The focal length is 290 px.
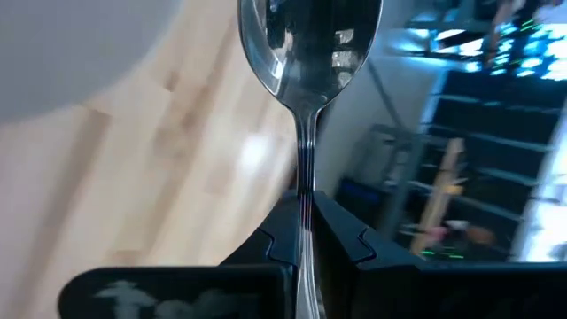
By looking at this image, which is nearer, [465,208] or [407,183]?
[407,183]

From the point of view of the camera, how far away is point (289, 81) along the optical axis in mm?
90

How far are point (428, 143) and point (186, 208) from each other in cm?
306.6

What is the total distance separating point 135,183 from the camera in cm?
29.1

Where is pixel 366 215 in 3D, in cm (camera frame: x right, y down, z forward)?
(78.6, 54.0, 269.9)

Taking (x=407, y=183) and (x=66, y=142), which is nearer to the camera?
(x=66, y=142)

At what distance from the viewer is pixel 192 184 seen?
13.75 inches

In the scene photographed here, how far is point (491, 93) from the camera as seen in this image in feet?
11.916

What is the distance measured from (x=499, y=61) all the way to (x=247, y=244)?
14.474 feet

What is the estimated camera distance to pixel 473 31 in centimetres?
309.5

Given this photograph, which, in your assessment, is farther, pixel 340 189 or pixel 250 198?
pixel 340 189

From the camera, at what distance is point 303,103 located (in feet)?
0.302

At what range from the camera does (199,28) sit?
0.298 m

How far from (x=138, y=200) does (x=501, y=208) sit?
418.2 cm

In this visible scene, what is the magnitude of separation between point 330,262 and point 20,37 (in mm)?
248

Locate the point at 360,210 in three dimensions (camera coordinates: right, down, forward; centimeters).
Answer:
(73.6, 49.6, 273.1)

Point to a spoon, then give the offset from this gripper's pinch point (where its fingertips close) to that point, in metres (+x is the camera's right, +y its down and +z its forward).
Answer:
[305, 53], offset (-0.004, -0.050, -0.021)

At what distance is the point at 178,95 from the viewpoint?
0.301 meters
